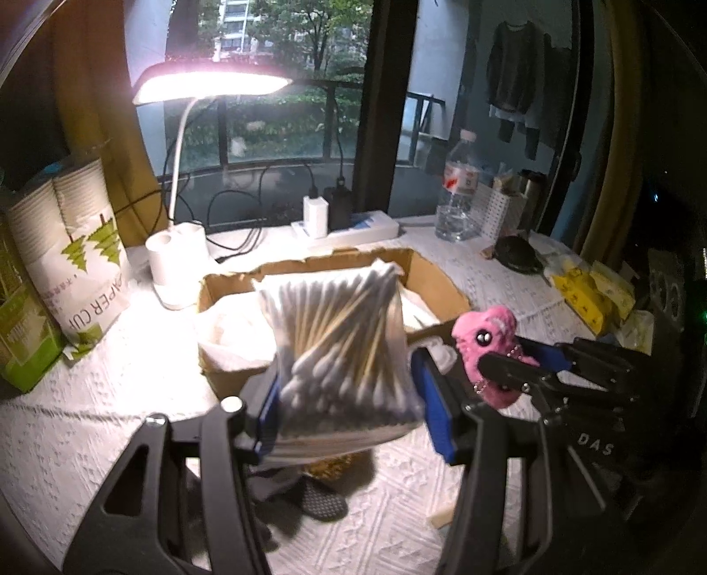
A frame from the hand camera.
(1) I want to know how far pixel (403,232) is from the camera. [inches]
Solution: roughly 20.6 inches
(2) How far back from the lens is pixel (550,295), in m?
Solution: roughly 0.402 meters
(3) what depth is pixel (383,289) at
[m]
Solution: roughly 0.119 meters
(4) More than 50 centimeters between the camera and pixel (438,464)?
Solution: no
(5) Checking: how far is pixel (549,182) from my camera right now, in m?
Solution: roughly 0.812 meters
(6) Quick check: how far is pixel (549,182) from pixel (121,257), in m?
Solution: roughly 1.280 meters
